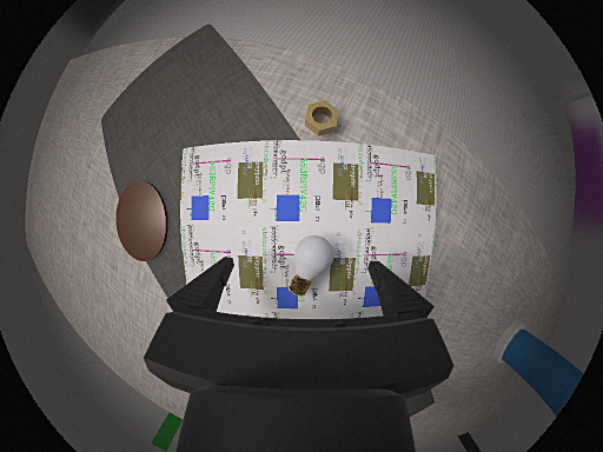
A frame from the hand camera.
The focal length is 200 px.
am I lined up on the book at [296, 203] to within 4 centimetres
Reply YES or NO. YES.
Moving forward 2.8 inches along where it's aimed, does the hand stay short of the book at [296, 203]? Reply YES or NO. NO.
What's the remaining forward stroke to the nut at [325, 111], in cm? Roughly 8.2 centimetres.
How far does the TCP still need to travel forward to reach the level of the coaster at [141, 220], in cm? Roughly 4.4 centimetres.
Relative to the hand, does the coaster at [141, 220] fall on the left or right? Left.
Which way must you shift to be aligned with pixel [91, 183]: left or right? Left.
